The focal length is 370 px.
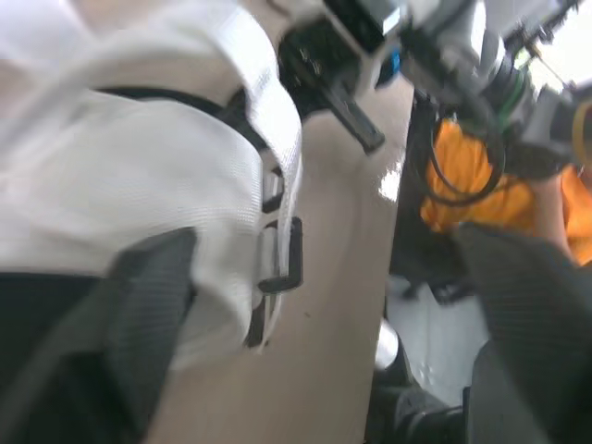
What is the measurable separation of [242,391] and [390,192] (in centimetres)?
22.4

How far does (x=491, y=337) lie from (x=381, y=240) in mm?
202

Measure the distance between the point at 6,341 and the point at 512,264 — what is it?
0.467 feet

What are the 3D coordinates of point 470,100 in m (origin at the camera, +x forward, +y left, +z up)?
(0.192, -0.091, 0.063)

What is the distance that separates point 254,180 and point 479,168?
898mm

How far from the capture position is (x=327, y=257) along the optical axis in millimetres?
241

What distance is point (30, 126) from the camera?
12.3cm

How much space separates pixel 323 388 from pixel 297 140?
130 mm

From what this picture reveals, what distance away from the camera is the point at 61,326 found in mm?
62

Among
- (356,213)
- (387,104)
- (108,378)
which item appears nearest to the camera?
(108,378)

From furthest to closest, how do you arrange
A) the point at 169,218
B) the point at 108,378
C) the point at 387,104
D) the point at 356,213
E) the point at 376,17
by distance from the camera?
the point at 387,104, the point at 356,213, the point at 376,17, the point at 169,218, the point at 108,378

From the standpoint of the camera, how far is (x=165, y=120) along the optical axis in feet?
0.45

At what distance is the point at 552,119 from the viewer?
0.31 meters

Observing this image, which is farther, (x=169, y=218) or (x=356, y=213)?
(x=356, y=213)

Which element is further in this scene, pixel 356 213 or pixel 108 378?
pixel 356 213

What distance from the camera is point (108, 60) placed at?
0.410ft

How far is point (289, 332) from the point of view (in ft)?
0.63

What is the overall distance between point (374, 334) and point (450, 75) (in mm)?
155

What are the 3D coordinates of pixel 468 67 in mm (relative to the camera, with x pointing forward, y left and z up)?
(269, -126, 113)

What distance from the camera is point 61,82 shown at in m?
0.13

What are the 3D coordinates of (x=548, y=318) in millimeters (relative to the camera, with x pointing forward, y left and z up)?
(67, -47, -19)

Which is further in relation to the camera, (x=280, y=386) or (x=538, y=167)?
(x=538, y=167)

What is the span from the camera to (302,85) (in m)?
0.21
